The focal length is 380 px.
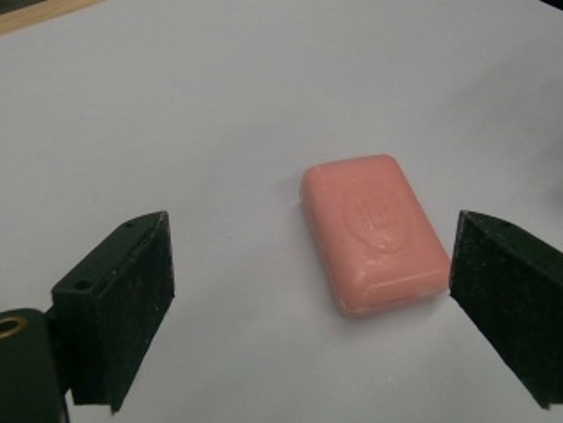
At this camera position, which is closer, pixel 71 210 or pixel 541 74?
pixel 71 210

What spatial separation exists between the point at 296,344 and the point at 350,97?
175mm

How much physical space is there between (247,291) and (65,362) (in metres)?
0.124

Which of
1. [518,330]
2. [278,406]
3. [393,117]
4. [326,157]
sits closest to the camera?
[518,330]

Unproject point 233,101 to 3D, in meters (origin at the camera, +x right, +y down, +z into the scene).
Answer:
(-0.033, -0.076, 0.263)

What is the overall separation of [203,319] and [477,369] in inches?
4.98

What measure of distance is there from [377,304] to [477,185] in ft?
0.374

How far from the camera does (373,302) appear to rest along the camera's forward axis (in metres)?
0.166

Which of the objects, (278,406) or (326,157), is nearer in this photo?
(278,406)

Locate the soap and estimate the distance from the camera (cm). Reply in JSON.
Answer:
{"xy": [375, 233], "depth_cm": 17.7}

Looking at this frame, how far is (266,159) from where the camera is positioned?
0.235m

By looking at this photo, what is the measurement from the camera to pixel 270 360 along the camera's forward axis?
6.70 inches

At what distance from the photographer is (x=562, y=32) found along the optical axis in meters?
0.325

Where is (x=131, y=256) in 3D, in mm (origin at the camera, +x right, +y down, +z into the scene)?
(-30, 9, 76)

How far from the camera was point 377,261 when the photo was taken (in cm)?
16.9

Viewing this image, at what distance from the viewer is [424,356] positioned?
0.174m

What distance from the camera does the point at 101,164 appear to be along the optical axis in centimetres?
22.7

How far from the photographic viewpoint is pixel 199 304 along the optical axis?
183 mm
